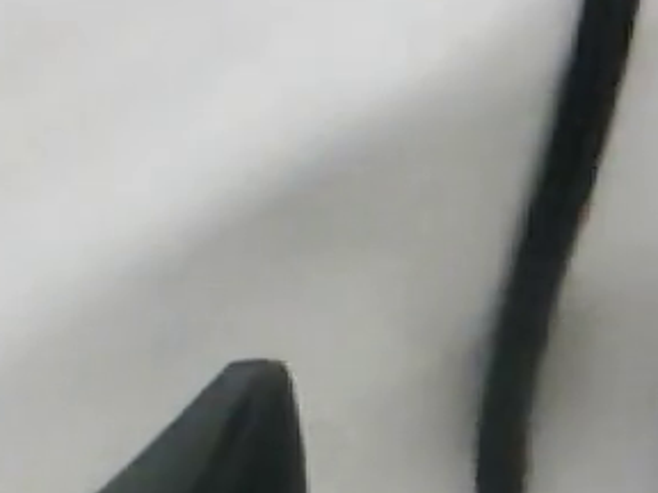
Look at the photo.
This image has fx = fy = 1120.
Say the depth of pixel (608,39). I need it in cm. 13.5 cm
Say the depth of pixel (183,108). I need it in cm. 15.5 cm
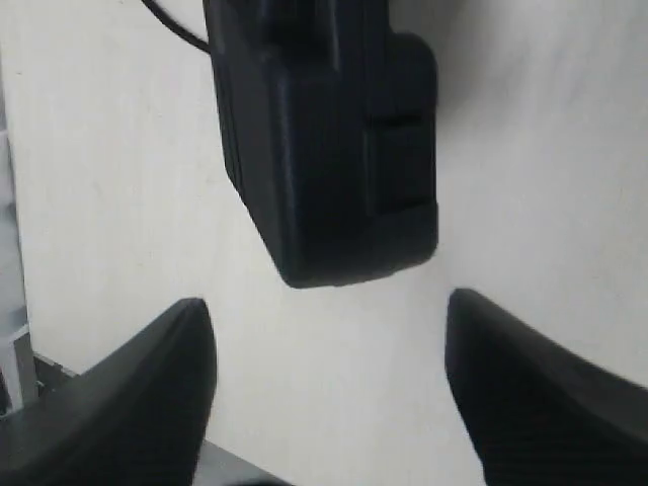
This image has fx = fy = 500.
Say the depth of pixel (86,149). I need it in cm. 46.3 cm
Say the depth of pixel (91,49). I need it in cm. 42.2 cm
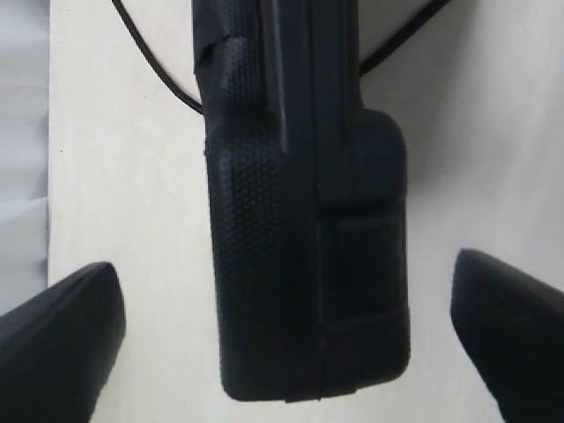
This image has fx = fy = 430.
Say the depth of pixel (452,166). I need it in cm. 26.2 cm
Say the depth of pixel (411,95). I need it in cm. 26.8 cm
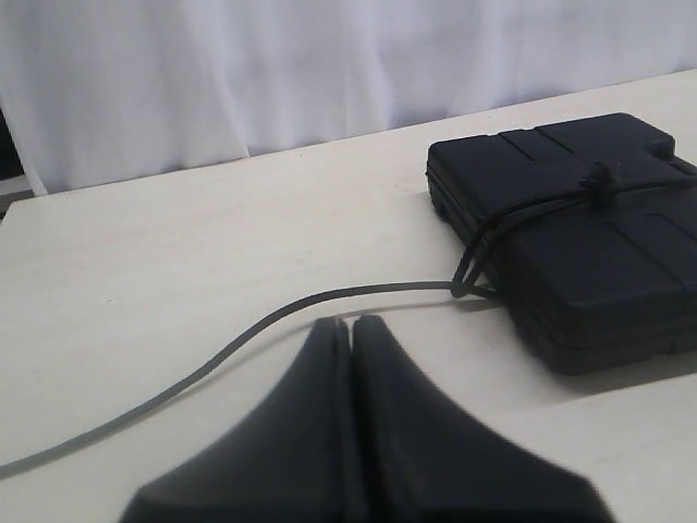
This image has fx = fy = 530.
Say the depth of pixel (302,161). I need it in cm. 64.1 cm
Say the depth of pixel (671,187). I need it in cm. 39.2 cm
